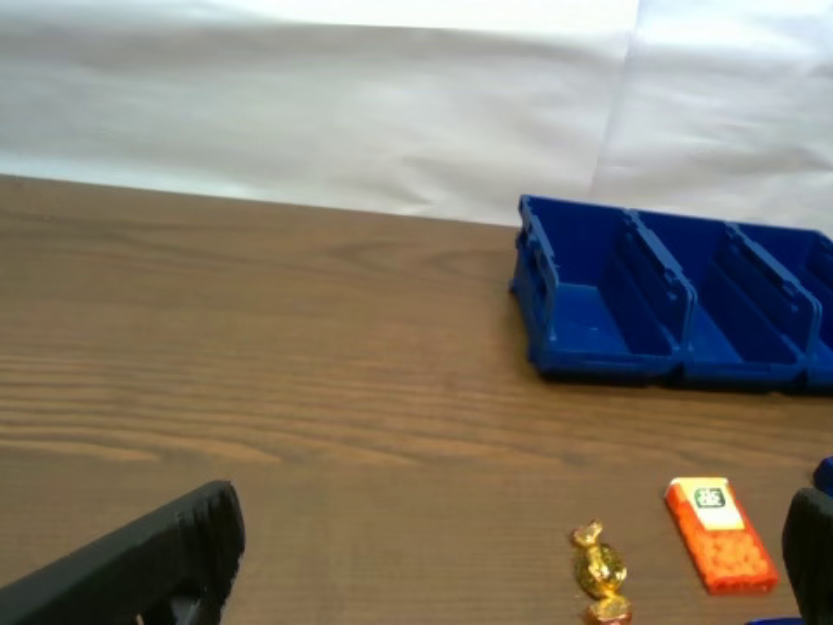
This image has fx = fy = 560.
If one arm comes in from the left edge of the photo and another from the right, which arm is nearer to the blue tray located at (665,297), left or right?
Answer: Right.
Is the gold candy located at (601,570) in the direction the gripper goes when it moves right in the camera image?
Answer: Yes.
